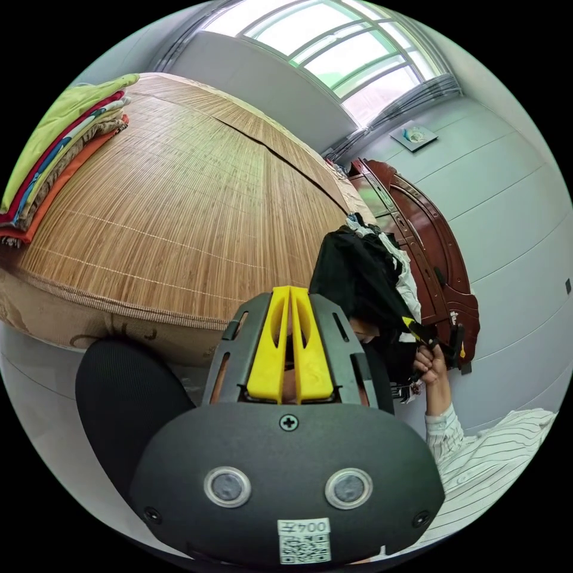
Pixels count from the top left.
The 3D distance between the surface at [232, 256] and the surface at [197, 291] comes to 15.8 cm.
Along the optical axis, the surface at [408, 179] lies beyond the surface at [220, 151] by 156.4 cm.
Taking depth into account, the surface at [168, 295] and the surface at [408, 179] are 375.9 cm apart.
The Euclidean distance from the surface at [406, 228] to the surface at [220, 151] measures 235.6 cm.
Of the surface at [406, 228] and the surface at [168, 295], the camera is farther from the surface at [406, 228].
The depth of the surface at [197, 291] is 37.0 cm.
